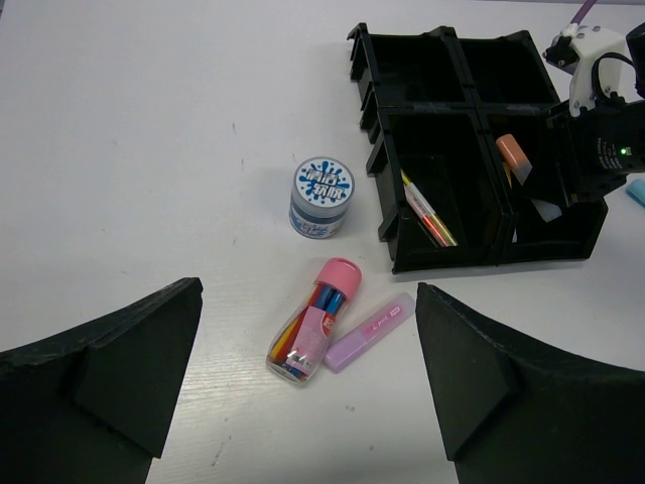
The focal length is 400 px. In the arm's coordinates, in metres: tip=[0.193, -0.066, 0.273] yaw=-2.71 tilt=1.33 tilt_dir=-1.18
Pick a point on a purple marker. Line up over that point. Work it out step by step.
Purple marker: pixel (379, 325)
Where the gripper would land: (276, 378)
Offset right in the picture ≈ 0.102 m
Offset up in the picture ≈ 0.053 m
Picture right, in the arm's axes = (cos(yaw), sin(yaw)) = (cos(-2.71), sin(-2.71)) = (-0.908, -0.418)
Picture up, in the arm's axes = (-sin(yaw), cos(yaw)) = (0.418, -0.908)
Move = offset right * picture right + offset up * picture up = 0.102 * (-0.908, -0.418) + 0.053 * (0.418, -0.908) = (-0.070, -0.091) m
Goal = tip + move = (0.193, -0.066) + (-0.070, -0.091) = (0.123, -0.157) m
Length of the move = sqrt((-0.070)^2 + (-0.091)^2) = 0.115 m
Lined up before the move (within 0.02 m)? 0.115 >= 0.02, so no
